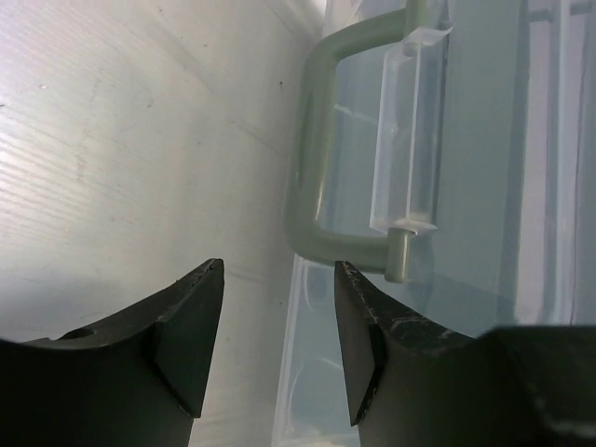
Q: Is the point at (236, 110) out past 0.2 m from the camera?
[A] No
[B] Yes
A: B
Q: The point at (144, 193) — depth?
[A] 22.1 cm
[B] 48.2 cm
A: A
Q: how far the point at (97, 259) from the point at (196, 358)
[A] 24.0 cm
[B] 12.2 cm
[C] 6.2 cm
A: B
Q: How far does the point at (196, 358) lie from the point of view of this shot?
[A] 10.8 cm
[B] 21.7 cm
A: A
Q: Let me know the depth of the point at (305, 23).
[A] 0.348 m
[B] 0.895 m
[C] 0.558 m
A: A
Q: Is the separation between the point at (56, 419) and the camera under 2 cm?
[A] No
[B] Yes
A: A
